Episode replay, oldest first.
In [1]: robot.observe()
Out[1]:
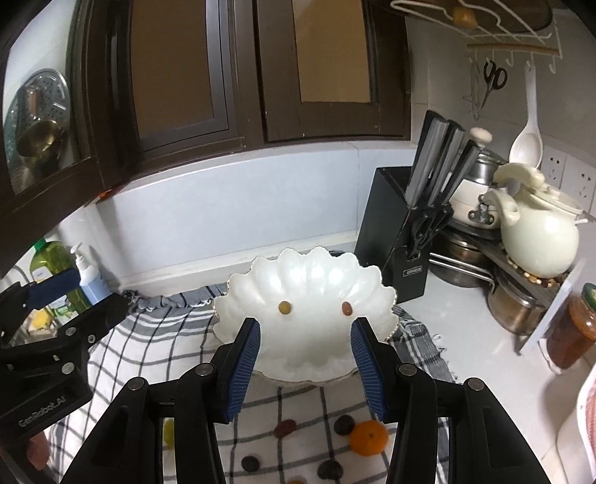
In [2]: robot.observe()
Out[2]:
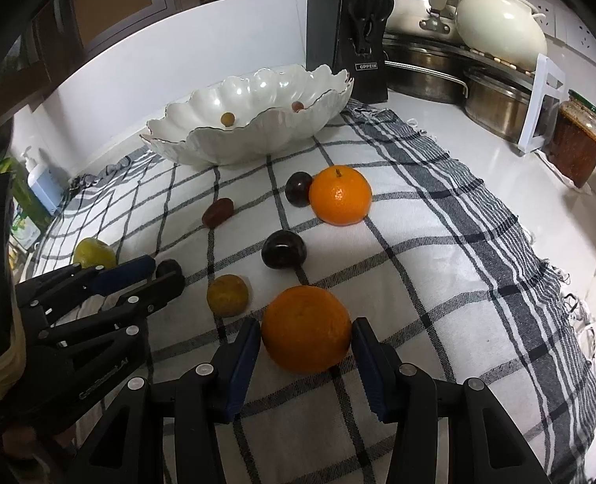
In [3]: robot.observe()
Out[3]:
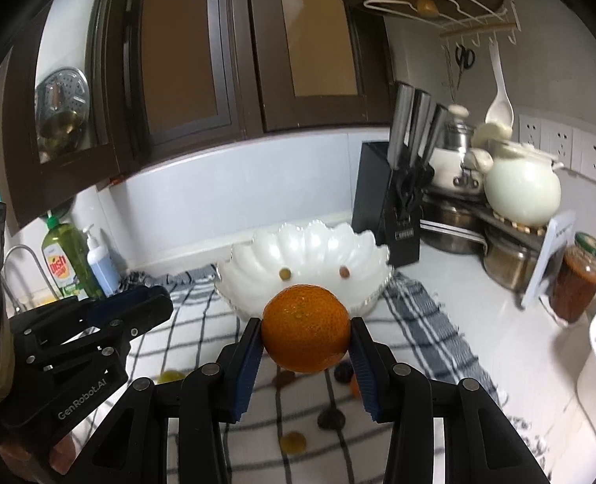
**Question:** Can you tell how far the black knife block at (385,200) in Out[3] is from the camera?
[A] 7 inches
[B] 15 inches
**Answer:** B

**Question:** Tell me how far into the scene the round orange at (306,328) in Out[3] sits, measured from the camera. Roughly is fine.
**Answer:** 4 inches

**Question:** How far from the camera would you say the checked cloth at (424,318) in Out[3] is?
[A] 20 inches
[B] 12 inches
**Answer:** B

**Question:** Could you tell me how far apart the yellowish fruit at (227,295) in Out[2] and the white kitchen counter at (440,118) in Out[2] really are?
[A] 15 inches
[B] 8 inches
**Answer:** A

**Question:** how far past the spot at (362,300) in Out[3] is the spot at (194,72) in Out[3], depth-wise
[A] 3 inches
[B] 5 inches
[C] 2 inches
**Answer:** B

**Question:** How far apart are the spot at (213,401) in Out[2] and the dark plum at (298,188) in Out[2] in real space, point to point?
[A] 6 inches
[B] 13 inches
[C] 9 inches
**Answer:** A

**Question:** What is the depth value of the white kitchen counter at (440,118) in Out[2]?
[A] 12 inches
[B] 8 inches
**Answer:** A

